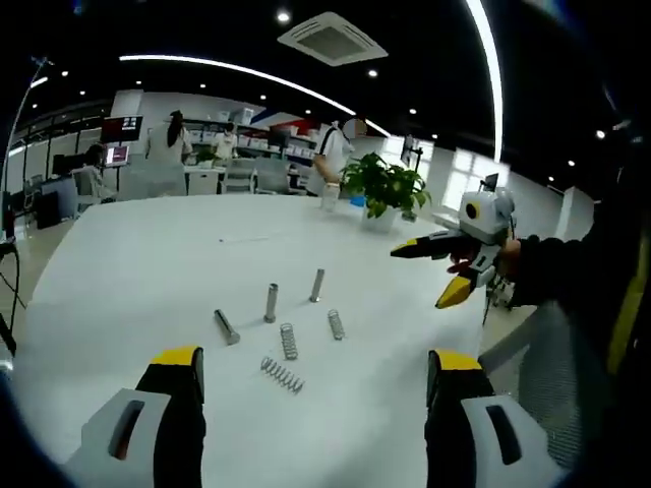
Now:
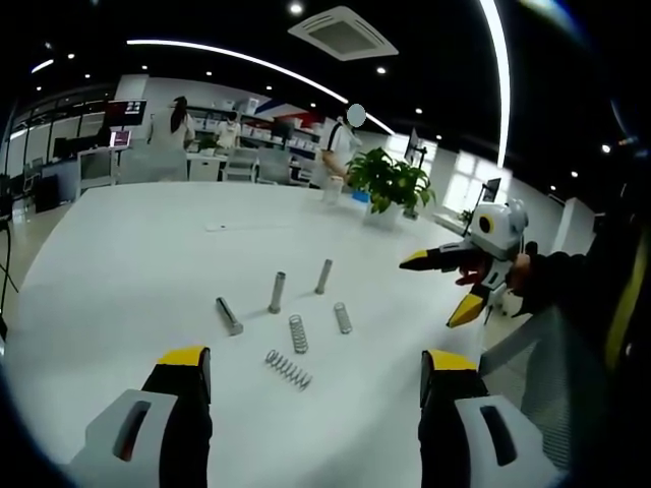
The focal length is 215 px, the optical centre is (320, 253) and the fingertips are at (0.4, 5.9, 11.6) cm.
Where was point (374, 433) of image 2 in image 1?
[369, 435]
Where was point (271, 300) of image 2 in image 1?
[266, 310]
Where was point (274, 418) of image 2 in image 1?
[269, 423]
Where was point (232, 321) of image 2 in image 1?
[229, 332]
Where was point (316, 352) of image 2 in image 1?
[309, 358]
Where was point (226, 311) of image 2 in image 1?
[224, 322]
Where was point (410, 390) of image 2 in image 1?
[405, 392]
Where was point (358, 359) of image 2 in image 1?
[352, 364]
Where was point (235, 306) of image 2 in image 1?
[231, 317]
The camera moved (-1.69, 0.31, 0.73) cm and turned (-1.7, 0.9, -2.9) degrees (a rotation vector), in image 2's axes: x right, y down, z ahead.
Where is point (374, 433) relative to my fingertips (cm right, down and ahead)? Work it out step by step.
Match in image 1: (369, 435)
Lens distortion: too large to triangulate
Estimated depth ≈ 14.3 cm
Right of the camera ≈ 5.1 cm
Down from the camera ≈ 16.8 cm
Offset = (right, down, depth) − fingertips = (5.1, 16.8, 14.3) − (0.4, 5.9, 11.6) = (4.7, 10.9, 2.7) cm
Is that point where the fingertips would close? no
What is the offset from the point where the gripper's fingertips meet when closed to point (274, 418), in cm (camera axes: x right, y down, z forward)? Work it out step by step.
Match in image 1: (269, 423)
Lens distortion: too large to triangulate
Estimated depth ≈ 14.3 cm
Right of the camera ≈ -4.0 cm
Down from the camera ≈ 14.3 cm
Offset = (right, down, depth) − fingertips = (-4.0, 14.3, 14.3) − (0.4, 5.9, 11.6) = (-4.4, 8.4, 2.7) cm
Is that point where the fingertips would close? no
